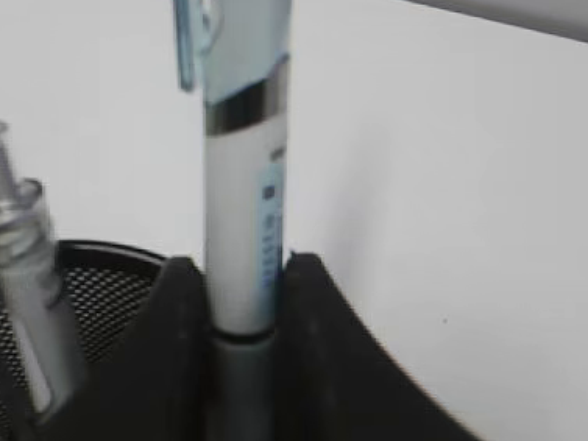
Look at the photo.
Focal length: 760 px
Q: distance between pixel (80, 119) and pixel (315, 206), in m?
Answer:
0.082 m
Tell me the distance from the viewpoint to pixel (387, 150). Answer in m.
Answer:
0.249 m
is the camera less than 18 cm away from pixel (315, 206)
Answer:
nope
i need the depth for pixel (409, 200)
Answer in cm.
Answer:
24.1 cm
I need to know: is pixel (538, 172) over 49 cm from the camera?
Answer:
nope
